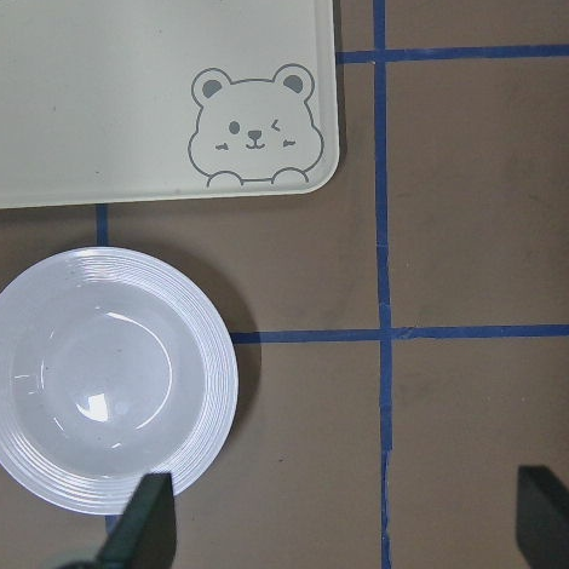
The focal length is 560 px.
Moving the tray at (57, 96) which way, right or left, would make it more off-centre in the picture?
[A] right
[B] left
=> B
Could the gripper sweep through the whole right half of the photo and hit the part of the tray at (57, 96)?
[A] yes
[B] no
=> B
